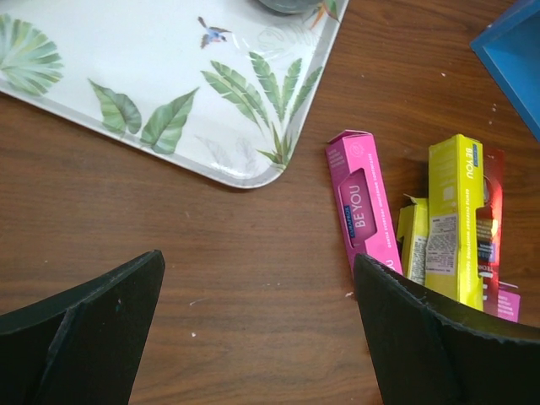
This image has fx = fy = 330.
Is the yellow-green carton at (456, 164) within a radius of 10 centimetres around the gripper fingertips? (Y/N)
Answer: N
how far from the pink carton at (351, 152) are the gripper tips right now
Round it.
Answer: 19 centimetres
